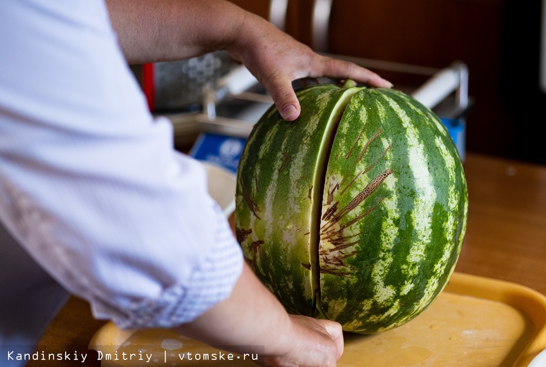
3D dist the surface at <382, 295> to the surface at <44, 13> (mm) = 498
straight-line distance the large striped watermelon seen at <352, 206> to the surface at <297, 245> (mm) = 75
the large striped watermelon seen at <352, 206> distance from viewpoint (mm) = 1005
depth order the surface at <53, 200> vs the surface at <382, 295> - farther = surface at <382, 295>
the surface at <297, 245> to the surface at <44, 13> depth separation (mm) = 277
